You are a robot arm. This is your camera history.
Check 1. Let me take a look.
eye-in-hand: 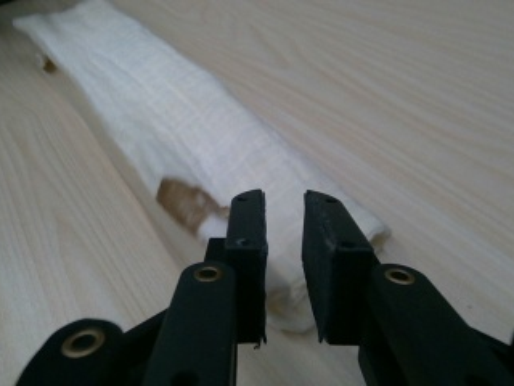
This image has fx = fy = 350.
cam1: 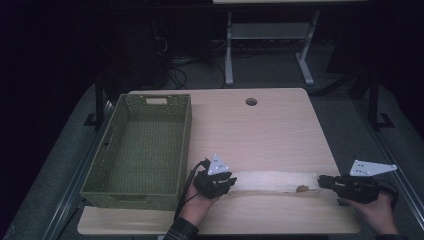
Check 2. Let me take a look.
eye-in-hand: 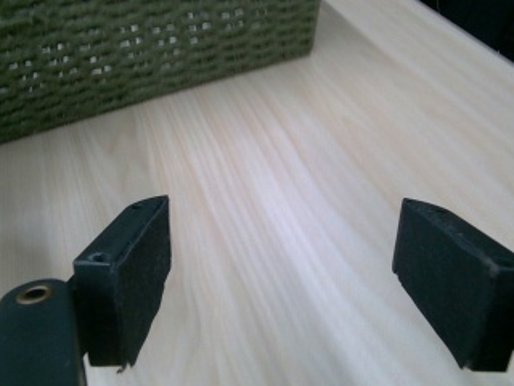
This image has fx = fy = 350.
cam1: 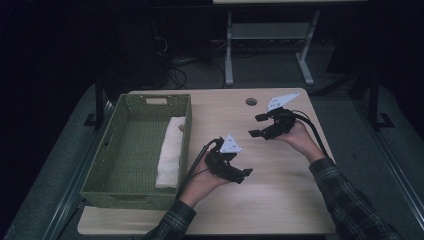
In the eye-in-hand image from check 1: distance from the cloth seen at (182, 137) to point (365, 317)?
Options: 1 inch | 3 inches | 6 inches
6 inches
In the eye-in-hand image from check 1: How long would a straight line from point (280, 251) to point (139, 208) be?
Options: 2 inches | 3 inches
3 inches
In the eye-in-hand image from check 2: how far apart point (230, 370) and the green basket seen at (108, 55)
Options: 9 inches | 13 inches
9 inches
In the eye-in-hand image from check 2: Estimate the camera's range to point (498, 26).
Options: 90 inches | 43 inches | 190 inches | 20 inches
43 inches
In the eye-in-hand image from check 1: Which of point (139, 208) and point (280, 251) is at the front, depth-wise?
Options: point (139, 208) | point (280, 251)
point (280, 251)
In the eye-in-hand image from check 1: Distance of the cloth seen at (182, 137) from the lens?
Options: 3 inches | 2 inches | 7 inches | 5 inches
7 inches
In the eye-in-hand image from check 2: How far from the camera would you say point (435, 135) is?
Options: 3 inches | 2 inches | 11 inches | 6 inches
11 inches
